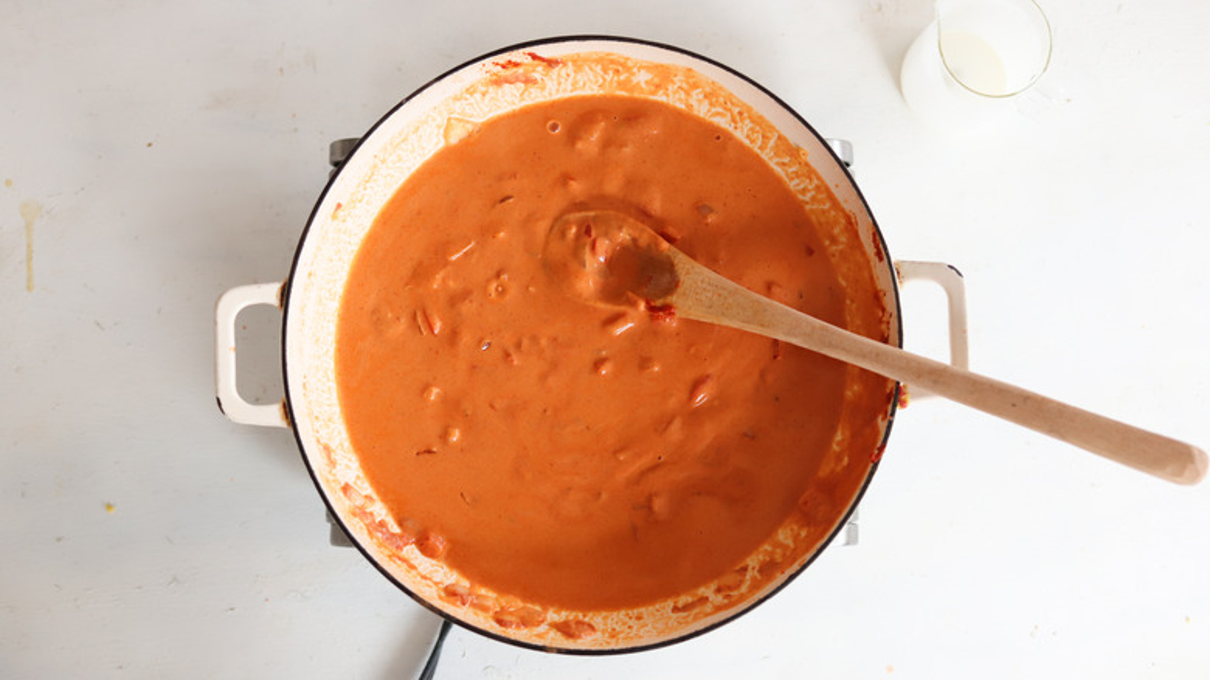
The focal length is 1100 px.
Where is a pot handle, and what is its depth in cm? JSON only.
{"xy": [228, 356], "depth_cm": 52.0}
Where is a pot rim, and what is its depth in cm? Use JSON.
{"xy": [588, 649], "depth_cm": 52.0}
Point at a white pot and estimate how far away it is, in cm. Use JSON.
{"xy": [383, 180], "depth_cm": 55.5}
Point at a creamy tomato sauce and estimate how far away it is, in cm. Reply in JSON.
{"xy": [588, 384], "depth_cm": 54.8}
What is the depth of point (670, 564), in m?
0.56
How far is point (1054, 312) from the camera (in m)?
0.61
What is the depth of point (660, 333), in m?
0.55
